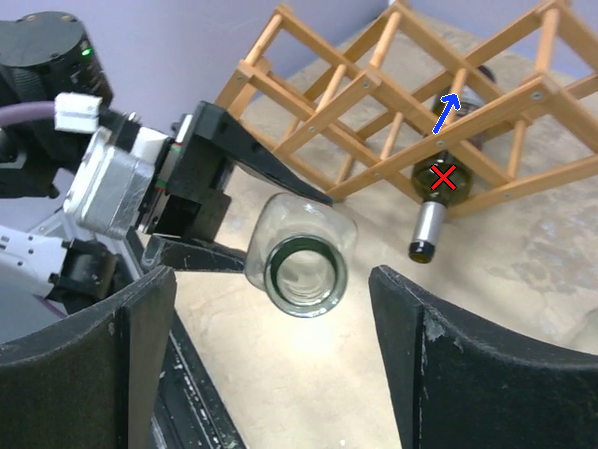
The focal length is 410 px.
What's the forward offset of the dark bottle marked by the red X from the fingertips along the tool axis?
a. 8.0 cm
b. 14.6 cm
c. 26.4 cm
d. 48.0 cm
c. 26.4 cm

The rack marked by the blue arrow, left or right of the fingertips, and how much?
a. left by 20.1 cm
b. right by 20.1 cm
b. right by 20.1 cm

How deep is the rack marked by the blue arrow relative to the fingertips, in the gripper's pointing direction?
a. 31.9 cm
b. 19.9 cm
a. 31.9 cm

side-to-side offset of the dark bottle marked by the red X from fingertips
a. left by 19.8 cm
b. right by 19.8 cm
b. right by 19.8 cm

